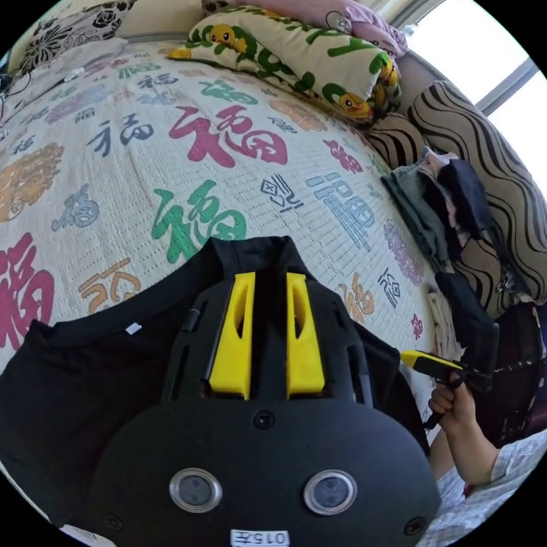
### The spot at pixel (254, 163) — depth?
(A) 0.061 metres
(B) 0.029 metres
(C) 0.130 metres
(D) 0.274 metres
D

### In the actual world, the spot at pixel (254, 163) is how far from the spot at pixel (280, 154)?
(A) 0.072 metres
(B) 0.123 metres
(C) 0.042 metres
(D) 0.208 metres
A

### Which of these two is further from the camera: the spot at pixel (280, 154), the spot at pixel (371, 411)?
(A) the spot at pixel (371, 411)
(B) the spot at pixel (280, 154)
B

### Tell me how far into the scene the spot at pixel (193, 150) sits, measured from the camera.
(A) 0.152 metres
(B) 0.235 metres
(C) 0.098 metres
B

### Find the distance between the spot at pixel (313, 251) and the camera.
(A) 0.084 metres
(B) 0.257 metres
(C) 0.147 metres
B

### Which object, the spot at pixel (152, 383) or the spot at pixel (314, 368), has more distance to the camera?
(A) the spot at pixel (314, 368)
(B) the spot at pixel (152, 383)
B

